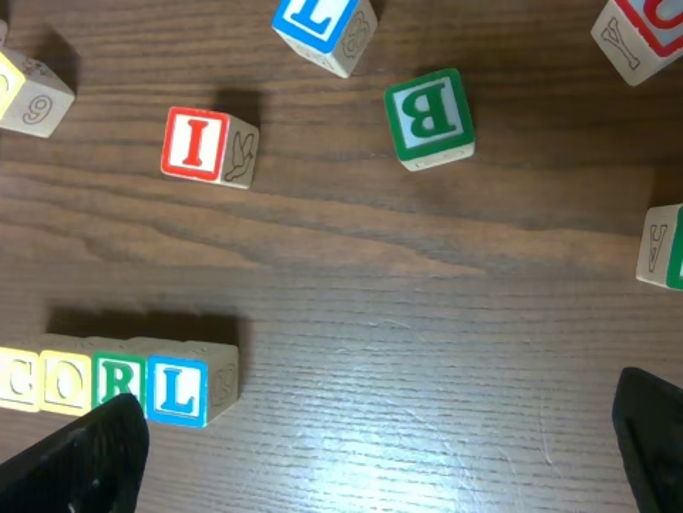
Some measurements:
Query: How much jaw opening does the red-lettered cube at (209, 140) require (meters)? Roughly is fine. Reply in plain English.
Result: The width of the red-lettered cube at (209, 140) is 0.04 meters.
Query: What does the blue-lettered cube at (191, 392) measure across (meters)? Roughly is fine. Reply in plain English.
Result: The estimated width of the blue-lettered cube at (191, 392) is 0.04 meters.
